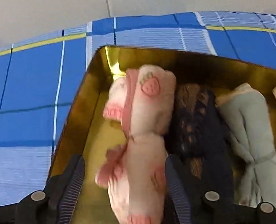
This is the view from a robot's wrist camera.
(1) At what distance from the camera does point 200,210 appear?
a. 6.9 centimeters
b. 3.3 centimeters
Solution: a.
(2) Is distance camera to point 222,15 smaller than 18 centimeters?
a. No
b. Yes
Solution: a.
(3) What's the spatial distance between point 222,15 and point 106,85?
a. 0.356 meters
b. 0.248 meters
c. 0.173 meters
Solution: b.
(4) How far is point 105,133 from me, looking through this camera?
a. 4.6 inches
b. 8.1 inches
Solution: b.
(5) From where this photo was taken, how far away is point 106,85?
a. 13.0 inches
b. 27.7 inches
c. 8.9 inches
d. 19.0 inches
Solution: c.
